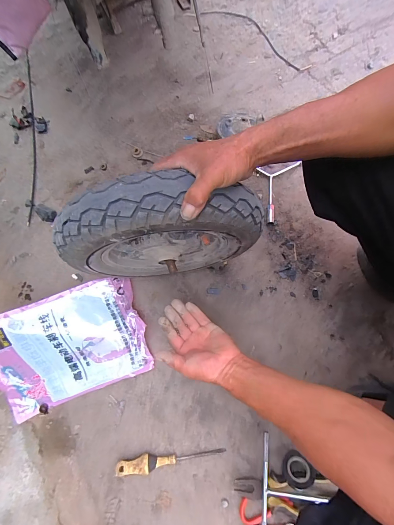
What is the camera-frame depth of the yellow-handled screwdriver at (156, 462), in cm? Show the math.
Edge pixels: (115, 466), (224, 452)
True span across the view ~ 21.6 cm
Span in pixels = sqrt((224 - 115)**2 + (466 - 452)**2) = 110 px
Focal length ~ 260 px
Distance from the camera = focal length * true span / span in pixels = 260 * 21.6 / 110 = 51.1 cm
